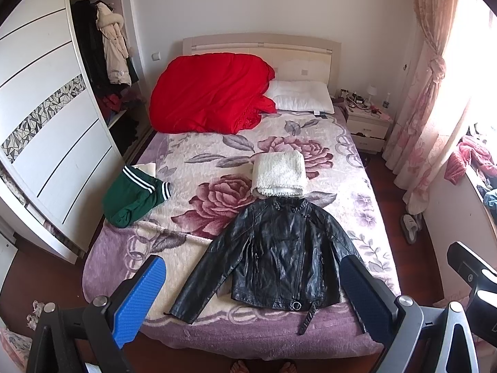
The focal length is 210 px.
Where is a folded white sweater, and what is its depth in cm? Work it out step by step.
Location: (279, 173)
Opposite edges: (252, 174), (306, 173)
Apparent span = √((306 - 252)² + (174 - 173)²) = 54 px
Real span ≈ 26.3 cm
Depth = focal length × real span / apparent span = 210 × 26.3 / 54 = 102.3 cm
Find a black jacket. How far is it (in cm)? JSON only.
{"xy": [277, 252], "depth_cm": 81.2}
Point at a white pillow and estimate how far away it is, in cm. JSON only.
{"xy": [302, 99], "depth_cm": 153.8}
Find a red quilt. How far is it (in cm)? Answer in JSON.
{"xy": [212, 92], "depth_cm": 132.7}
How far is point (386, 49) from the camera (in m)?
1.36
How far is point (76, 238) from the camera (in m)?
1.15
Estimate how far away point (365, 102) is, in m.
1.69
